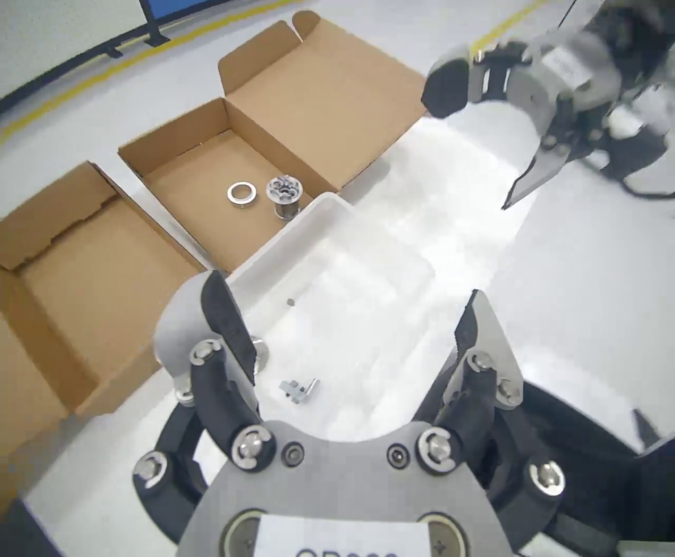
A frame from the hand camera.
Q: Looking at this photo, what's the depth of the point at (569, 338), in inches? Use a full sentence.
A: Measured from the camera, the point at (569, 338) is 16.8 in away.
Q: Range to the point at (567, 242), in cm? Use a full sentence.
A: The z-distance from the camera to the point at (567, 242) is 49.3 cm.
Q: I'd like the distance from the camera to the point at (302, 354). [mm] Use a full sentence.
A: The estimated depth of the point at (302, 354) from the camera is 368 mm.
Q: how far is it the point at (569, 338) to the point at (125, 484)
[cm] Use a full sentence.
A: The vector from the point at (569, 338) to the point at (125, 484) has a length of 71.7 cm.
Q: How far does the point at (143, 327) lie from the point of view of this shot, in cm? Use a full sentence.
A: The camera sees the point at (143, 327) at a depth of 34.6 cm.
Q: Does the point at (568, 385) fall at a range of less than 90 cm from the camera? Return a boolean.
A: true
